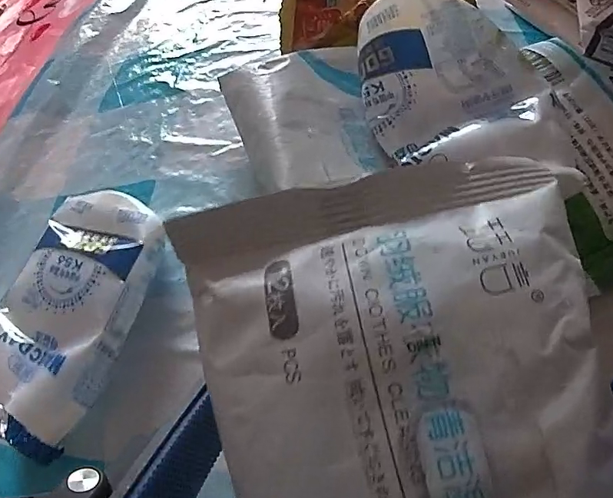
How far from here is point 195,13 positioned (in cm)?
27.3

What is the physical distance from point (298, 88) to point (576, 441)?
0.450 ft

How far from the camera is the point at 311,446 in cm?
8.8

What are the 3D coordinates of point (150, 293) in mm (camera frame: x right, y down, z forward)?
(-55, 15, 158)

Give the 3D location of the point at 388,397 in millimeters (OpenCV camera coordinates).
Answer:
(15, 29, 89)

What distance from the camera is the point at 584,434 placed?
0.258 ft

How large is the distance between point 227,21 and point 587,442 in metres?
0.273

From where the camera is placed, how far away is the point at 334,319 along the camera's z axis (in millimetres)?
96

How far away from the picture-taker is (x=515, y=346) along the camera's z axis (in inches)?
3.45

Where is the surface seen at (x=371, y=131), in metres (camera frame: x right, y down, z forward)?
(0.020, -0.038, 0.148)

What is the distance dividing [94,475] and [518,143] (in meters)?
0.132

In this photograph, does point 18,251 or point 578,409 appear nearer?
point 578,409

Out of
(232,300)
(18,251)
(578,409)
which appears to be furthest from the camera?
(18,251)

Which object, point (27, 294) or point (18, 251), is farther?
point (18, 251)

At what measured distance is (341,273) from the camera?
0.332ft

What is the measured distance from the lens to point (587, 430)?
0.259 ft

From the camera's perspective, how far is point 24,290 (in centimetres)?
14.2

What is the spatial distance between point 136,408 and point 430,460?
0.095 meters

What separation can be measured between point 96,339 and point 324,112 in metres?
0.102

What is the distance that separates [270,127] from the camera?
0.145 meters

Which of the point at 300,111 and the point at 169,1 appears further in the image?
the point at 169,1

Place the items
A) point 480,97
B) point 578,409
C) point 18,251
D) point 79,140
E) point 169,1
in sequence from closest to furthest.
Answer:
point 578,409 → point 480,97 → point 18,251 → point 79,140 → point 169,1

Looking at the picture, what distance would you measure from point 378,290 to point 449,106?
7.5 centimetres
